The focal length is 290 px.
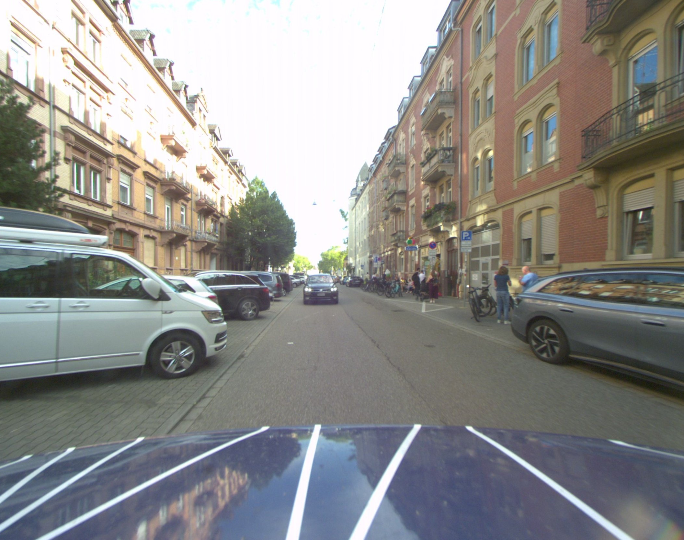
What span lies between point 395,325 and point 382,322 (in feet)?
2.02

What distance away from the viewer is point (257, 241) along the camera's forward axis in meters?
32.9

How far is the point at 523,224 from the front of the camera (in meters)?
12.6

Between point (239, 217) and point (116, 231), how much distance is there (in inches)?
728

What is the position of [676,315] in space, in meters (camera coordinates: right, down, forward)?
(4.14, 0.58, 4.04)

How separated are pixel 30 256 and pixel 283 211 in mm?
35374

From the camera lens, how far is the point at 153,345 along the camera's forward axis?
3.91 meters

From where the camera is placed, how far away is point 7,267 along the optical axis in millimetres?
3109

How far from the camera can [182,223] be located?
2606cm

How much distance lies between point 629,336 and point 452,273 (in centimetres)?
1541

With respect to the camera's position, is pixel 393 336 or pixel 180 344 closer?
pixel 180 344

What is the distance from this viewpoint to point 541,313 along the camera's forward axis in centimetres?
523

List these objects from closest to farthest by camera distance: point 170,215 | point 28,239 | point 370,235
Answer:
1. point 28,239
2. point 170,215
3. point 370,235

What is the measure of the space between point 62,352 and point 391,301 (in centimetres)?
1559

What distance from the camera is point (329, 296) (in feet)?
50.6

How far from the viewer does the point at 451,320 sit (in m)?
10.4

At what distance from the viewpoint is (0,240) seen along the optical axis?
3.28 meters

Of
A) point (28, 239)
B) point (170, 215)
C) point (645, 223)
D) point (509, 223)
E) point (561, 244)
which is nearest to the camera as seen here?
point (28, 239)

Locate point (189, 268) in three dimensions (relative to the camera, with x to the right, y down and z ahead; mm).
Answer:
(-14274, -107, 26298)

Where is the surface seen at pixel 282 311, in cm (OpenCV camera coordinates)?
(-275, 190, 1303)

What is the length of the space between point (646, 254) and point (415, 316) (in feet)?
21.1

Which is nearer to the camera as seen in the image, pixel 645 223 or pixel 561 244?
pixel 645 223

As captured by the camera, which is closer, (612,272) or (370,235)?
(612,272)
